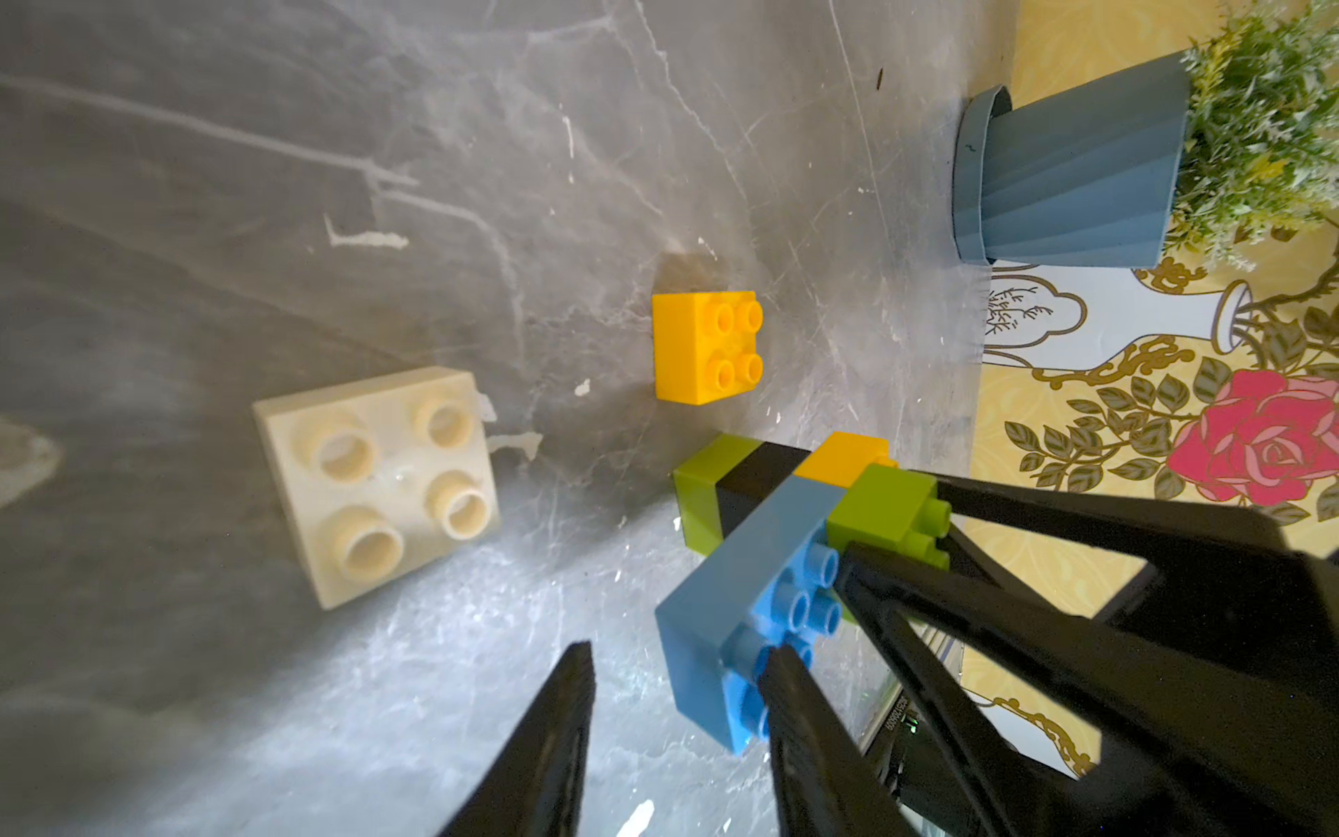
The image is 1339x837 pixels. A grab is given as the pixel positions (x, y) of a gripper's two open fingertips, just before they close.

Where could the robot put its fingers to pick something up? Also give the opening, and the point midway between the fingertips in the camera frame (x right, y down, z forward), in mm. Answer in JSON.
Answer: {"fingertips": [[188, 526], [507, 423]], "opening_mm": 55, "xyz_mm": [-58, 10, 92]}

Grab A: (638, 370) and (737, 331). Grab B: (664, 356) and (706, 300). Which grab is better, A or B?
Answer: A

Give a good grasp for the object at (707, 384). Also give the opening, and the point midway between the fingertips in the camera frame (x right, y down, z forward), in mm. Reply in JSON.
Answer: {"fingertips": [[619, 411], [739, 259]], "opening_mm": 73, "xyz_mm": [4, -25, 153]}

